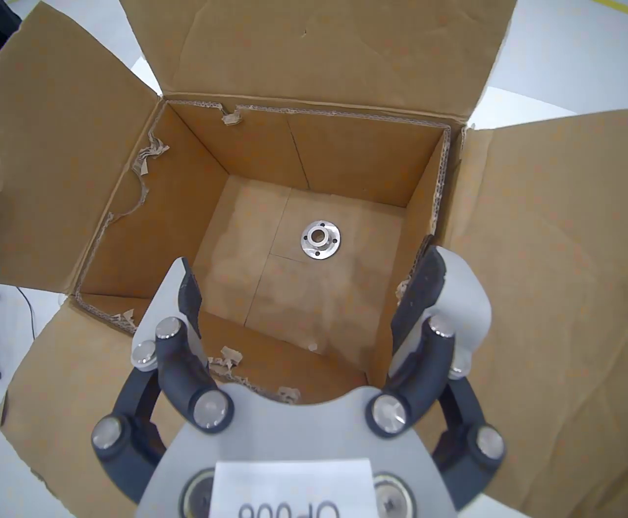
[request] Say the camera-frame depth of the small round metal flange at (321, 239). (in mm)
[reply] 334 mm
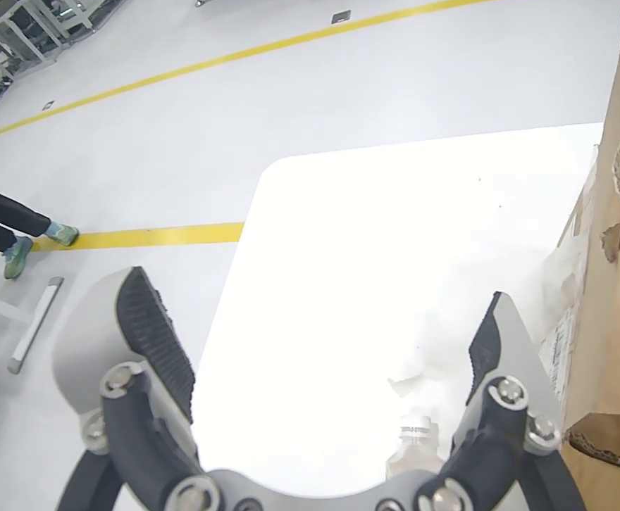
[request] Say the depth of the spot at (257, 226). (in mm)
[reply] 560 mm
